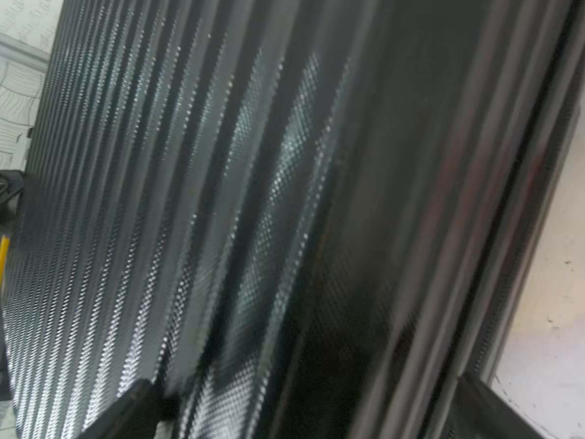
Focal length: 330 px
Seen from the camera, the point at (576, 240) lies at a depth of 20.8 cm.
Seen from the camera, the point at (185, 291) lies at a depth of 9.6 cm.
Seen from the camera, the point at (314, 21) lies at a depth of 7.7 cm.
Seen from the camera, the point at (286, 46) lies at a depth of 8.1 cm.
